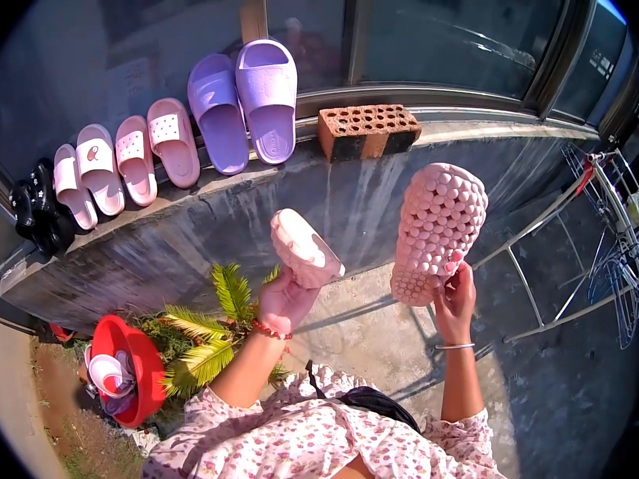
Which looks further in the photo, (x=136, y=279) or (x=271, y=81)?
(x=136, y=279)

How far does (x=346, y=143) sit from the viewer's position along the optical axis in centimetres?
49.4

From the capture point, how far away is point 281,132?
0.484 m

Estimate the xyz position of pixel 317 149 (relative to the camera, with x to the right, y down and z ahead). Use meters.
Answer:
(-0.005, -0.215, 0.562)

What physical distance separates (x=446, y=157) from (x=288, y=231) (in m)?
0.666

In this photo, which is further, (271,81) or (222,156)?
(222,156)

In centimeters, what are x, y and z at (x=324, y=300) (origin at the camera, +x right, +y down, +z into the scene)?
(3.1, 37.6, 148.2)

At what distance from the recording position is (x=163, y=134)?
401 mm

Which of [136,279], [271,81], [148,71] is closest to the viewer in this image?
[271,81]

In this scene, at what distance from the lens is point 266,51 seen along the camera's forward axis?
0.343m

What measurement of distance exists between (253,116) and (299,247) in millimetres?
310

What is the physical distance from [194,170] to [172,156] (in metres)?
0.065

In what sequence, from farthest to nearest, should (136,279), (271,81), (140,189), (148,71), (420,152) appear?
(148,71) → (136,279) → (420,152) → (140,189) → (271,81)

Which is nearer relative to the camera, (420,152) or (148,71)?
(420,152)

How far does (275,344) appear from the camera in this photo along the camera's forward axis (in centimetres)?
35.9

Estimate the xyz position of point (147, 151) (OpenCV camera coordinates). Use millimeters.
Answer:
(-391, -199, 435)

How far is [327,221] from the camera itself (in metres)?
0.815

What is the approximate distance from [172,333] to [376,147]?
1173mm

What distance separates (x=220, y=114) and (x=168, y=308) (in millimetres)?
780

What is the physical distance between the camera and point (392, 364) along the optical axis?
131.6cm

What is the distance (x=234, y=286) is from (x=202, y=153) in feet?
1.821

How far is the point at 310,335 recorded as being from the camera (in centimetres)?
138.6

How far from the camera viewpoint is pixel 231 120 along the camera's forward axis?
448mm
